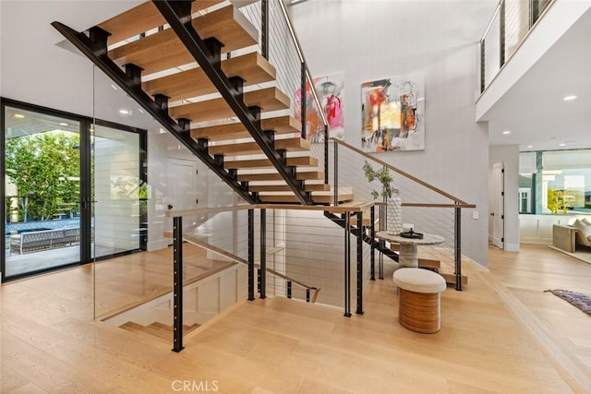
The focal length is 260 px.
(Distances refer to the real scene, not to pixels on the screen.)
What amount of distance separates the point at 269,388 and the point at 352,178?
13.0 ft

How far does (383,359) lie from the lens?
1.75m

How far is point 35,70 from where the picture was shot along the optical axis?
275cm

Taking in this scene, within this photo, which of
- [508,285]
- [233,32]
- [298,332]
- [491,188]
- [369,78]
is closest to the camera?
[233,32]

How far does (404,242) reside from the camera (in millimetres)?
2838

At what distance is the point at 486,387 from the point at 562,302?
8.33 feet

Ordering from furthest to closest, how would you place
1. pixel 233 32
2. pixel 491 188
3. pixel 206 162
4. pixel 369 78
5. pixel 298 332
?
pixel 491 188
pixel 369 78
pixel 206 162
pixel 298 332
pixel 233 32

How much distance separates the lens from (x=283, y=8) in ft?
7.32

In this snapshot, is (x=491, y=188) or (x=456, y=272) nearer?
(x=456, y=272)

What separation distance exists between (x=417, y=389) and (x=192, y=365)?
1.40 metres

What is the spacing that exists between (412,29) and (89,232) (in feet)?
21.9

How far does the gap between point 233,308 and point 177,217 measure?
1172 millimetres

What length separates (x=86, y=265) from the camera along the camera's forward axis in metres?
4.29

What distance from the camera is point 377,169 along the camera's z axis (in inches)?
189

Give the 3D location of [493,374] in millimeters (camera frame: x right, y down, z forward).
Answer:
(1260, 1128, 1623)

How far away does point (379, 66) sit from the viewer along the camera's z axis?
15.7 ft

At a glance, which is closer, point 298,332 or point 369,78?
point 298,332

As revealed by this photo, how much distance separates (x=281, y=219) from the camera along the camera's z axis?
17.3ft

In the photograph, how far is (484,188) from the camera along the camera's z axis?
13.8ft

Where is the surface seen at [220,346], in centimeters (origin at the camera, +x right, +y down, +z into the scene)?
(-55, 110, 188)

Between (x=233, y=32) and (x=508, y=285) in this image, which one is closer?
(x=233, y=32)

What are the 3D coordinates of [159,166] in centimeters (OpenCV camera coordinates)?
(-201, -45, 376)

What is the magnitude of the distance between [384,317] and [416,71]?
13.8 feet
